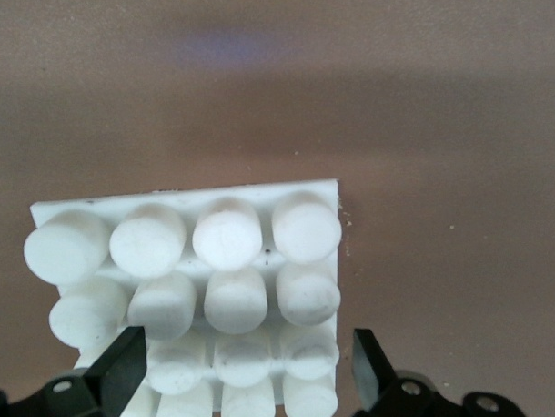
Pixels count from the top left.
<question>What distance is the spot at pixel <112, 201> from the camera at? Reply in plain English.</question>
<answer>Looks like 0.147m.</answer>
<question>Could you check if the spot at pixel <193, 107> is closer to the camera than 0.19m?</question>
<answer>yes</answer>
<question>What's the camera depth reading for the spot at pixel <129, 259>? Reply in plain English.</question>
<answer>Depth: 0.138m.</answer>
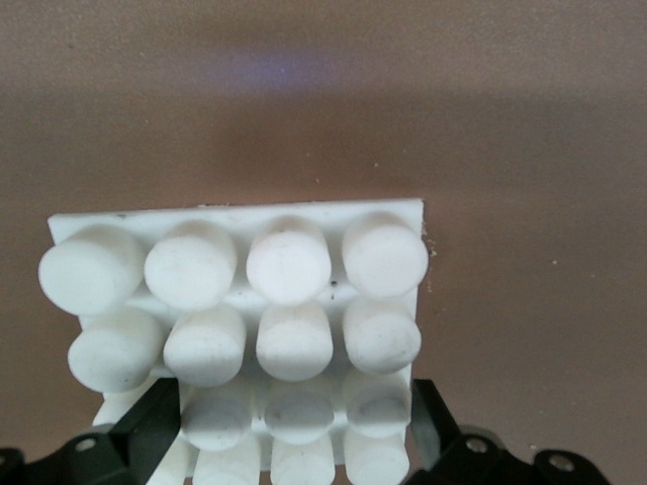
<question>What distance is the spot at pixel <154, 174> from the camera at? Reply in plain English.</question>
<answer>Looks like 0.131m.</answer>
<question>Could you check if the spot at pixel <216, 347> is closer to the camera than 0.3m?</question>
<answer>yes</answer>
<question>What's the camera depth reading for the spot at pixel <147, 386>? Reply in plain English.</question>
<answer>Depth: 0.149m.</answer>
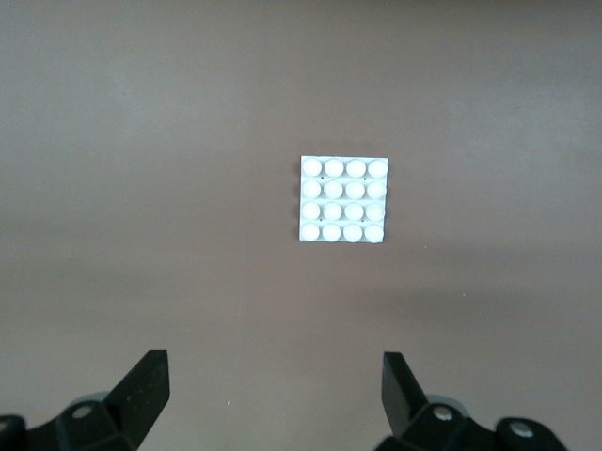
<question>What distance is the spot at pixel <308, 421> from the camera at? Reply in plain English.</question>
<answer>Looks like 0.619m.</answer>
<question>Could you check if the spot at pixel <409, 88> is closer to the camera than 1m?</question>
<answer>yes</answer>
<question>What's the camera depth reading for the spot at pixel <147, 63>? Reply in plain English.</question>
<answer>Depth: 0.518m.</answer>
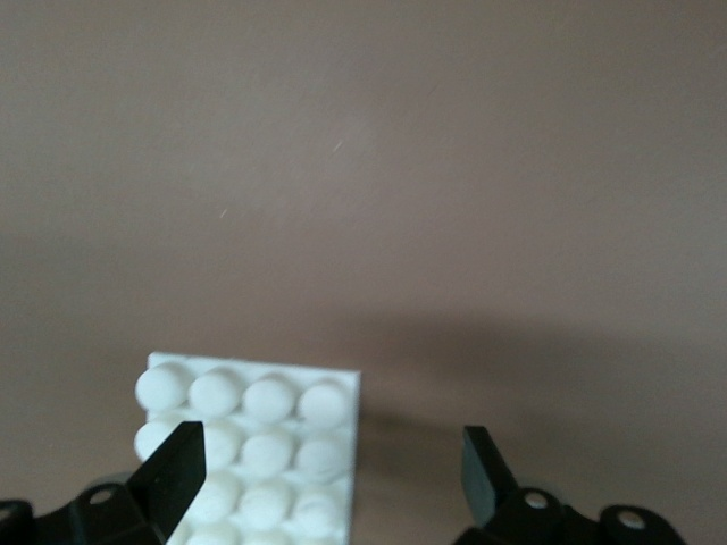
<question>What distance is the spot at pixel <119, 210> from the camera at? Reply in plain English.</question>
<answer>Looks like 0.266m.</answer>
<question>Could you check if the spot at pixel <676, 192> is closer to the camera than 0.3m?</question>
<answer>yes</answer>
<question>What's the camera depth reading for the spot at pixel <48, 352>? Reply in plain English.</question>
<answer>Depth: 0.276m.</answer>
